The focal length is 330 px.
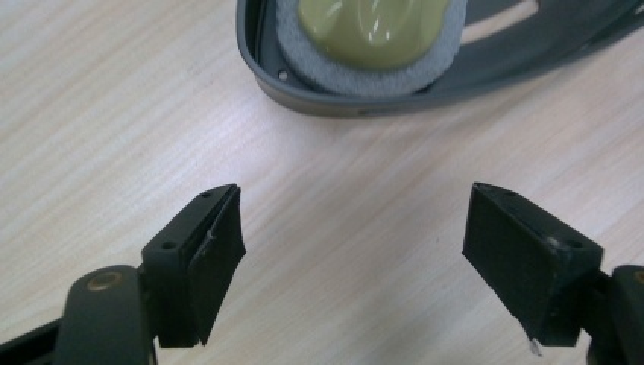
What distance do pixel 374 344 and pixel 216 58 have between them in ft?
0.53

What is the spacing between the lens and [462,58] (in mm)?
160

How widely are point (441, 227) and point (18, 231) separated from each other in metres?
0.20

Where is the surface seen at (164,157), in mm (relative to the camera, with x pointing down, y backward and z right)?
(-12, -158, -75)

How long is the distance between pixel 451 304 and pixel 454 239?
0.03 m

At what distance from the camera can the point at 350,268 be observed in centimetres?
16.6

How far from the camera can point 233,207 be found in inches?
3.64

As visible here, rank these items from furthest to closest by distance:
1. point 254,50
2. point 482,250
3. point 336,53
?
1. point 254,50
2. point 336,53
3. point 482,250

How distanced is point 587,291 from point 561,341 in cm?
1.3

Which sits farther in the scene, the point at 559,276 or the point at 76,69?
the point at 76,69

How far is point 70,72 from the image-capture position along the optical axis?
154mm

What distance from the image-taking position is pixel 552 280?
6.6 cm

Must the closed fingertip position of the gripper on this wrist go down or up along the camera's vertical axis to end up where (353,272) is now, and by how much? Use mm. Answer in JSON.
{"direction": "down", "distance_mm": 38}

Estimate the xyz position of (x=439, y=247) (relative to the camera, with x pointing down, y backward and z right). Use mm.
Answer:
(33, -168, 60)

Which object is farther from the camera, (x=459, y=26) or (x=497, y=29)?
(x=497, y=29)

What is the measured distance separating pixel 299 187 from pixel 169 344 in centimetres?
10.0

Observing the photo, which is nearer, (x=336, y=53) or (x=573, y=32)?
(x=336, y=53)

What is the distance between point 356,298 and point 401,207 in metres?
0.05

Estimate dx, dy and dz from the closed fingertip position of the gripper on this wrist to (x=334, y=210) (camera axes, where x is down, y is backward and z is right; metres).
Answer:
(0.006, -0.050, -0.003)

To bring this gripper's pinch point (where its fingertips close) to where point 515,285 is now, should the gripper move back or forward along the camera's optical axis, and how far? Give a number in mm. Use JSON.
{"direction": "back", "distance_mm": 36}

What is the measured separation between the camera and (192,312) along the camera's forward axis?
0.07 meters

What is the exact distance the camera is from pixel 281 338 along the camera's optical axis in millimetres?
166

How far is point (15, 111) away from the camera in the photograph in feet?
0.50

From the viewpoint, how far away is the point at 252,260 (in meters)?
0.16

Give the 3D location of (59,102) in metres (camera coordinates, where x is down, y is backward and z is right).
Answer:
(-0.038, -0.154, -0.124)

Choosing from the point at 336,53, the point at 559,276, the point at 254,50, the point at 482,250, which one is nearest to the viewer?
the point at 559,276

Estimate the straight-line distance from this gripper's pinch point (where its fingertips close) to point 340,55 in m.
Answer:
0.06
